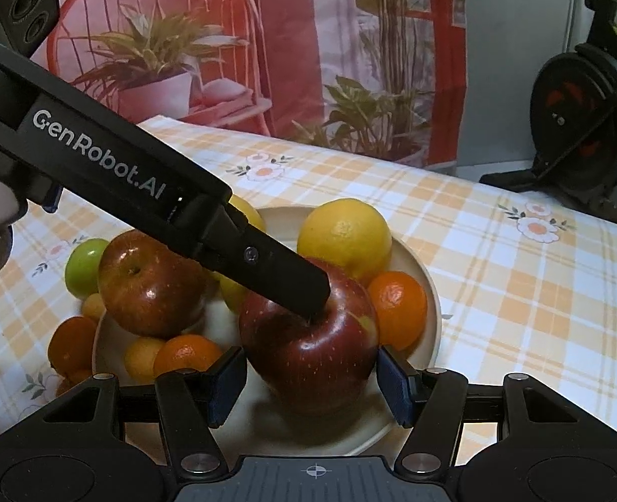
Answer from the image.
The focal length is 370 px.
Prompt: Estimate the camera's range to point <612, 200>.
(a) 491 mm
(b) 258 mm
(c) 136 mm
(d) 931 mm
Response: d

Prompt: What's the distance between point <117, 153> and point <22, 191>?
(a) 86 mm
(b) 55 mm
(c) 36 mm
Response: b

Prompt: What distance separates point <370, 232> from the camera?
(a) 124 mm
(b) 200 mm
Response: b

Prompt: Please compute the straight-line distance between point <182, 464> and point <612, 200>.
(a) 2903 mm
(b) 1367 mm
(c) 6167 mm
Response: b

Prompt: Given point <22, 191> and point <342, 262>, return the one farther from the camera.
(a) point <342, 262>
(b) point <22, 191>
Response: a

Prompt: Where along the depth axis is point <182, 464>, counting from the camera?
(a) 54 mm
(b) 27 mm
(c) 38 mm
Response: a

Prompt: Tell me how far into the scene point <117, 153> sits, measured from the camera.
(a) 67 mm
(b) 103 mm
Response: a

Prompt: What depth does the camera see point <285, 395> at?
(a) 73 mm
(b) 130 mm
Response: b

